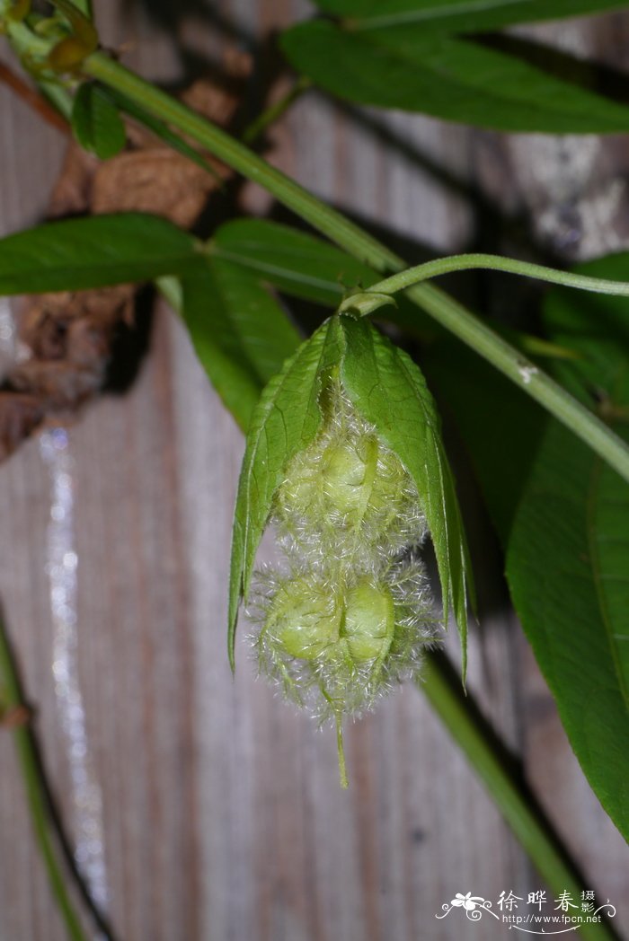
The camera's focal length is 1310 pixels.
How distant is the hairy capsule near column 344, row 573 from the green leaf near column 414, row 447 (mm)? Straight line: 15 mm.
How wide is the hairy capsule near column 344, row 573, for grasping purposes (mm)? Just about 16 mm.
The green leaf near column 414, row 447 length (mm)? Around 34 mm, longest side.
